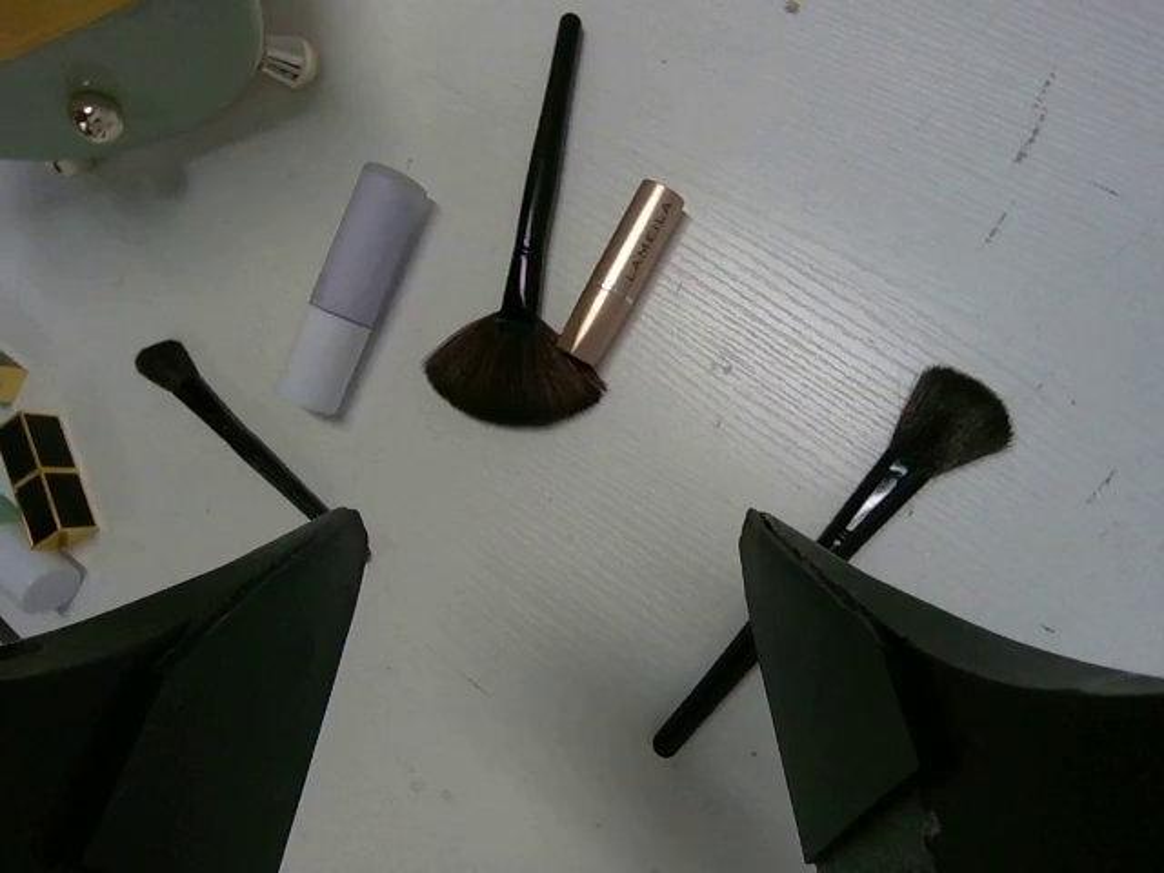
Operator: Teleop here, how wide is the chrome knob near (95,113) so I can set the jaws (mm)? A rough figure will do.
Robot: 22 mm
